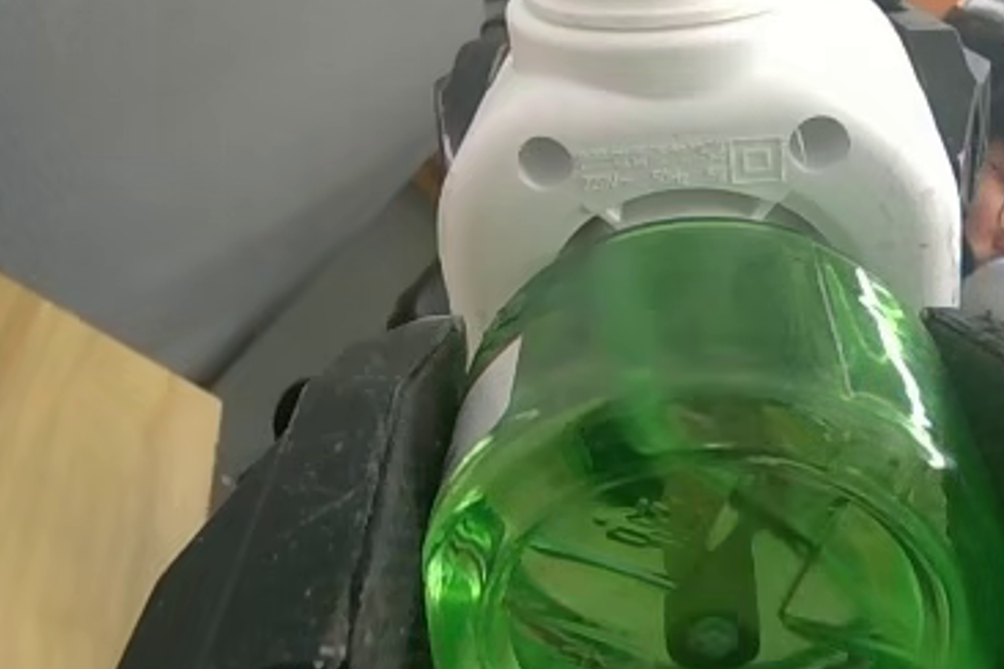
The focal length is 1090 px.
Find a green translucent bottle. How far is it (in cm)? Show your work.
Location: (725, 582)
Endpoints: (434, 520), (999, 520)
Size in pixels = 999 - 434 = 565 px
Physical size: about 3.9 cm
Distance = focal length * physical size / size in pixels = 1090 * 3.9 / 565 = 7.5 cm
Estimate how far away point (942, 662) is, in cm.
7.5
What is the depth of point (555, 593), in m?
0.078
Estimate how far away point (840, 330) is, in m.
0.082
